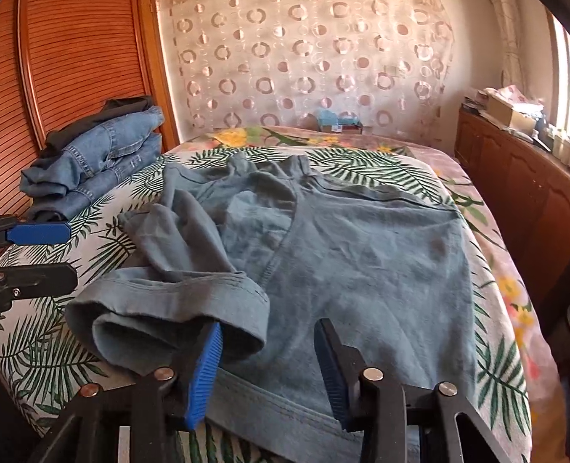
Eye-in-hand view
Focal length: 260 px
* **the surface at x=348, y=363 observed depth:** 0.08 meters.
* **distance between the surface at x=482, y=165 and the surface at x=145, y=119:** 1.89 meters.
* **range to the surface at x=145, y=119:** 0.36 meters.
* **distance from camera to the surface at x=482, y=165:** 1.38 meters.
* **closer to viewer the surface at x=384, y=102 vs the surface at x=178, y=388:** The surface at x=178, y=388.
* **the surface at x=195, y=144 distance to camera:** 1.33 meters.
